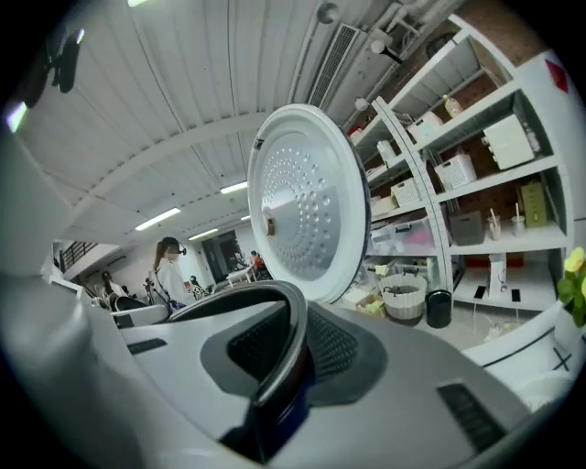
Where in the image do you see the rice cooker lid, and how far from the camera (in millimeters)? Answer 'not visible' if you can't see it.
306,207, 139 mm
